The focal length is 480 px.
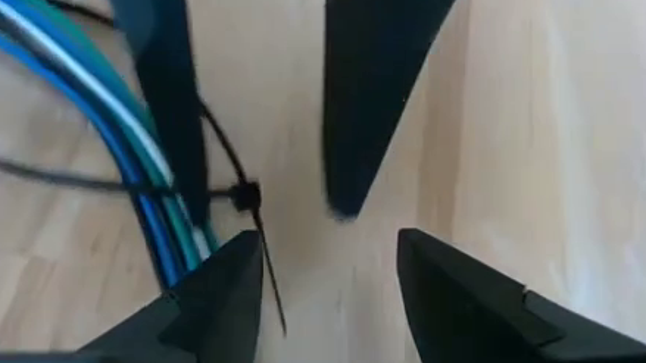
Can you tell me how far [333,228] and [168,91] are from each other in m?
0.063

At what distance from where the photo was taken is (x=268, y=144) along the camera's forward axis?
0.138 metres

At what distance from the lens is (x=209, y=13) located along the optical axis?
0.155m

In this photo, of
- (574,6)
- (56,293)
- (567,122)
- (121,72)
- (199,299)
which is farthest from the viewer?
(574,6)

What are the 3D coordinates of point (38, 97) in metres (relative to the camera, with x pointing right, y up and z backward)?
(-0.081, 0.024, -0.129)

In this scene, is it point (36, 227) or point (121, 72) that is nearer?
point (36, 227)

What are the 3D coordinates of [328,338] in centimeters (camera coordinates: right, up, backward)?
(0.1, -3.8, -11.7)

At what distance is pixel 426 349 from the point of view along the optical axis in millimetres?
91

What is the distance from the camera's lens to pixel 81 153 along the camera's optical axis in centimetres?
12.4

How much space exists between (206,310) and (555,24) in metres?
0.177

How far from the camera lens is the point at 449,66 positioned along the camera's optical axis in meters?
0.165

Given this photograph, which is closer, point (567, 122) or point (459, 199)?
point (459, 199)

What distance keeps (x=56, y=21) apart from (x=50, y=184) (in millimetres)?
52

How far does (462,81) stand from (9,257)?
0.473ft

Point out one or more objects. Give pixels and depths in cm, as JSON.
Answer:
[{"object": "black ziptie", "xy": [246, 196], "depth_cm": 12.9}]

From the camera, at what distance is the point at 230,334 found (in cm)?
7.1

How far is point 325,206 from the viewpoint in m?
0.132

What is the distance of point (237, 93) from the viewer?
0.144m
